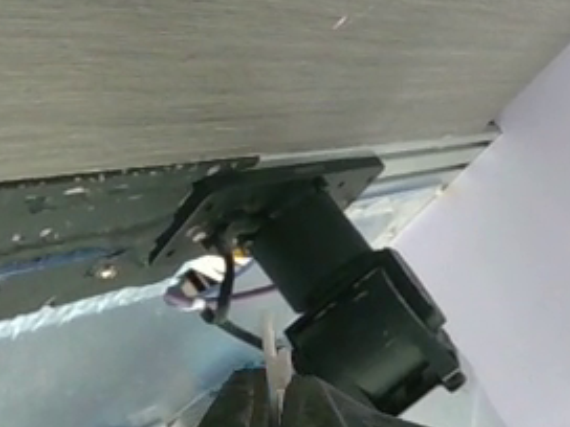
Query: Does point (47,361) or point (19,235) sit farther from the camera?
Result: Point (47,361)
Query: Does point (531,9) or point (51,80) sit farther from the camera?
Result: Point (531,9)
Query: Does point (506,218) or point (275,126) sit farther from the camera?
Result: Point (506,218)
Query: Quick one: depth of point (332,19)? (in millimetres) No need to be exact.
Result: 431 millimeters
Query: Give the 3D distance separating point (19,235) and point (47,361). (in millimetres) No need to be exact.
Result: 166 millimeters
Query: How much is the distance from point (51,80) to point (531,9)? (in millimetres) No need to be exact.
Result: 378 millimeters
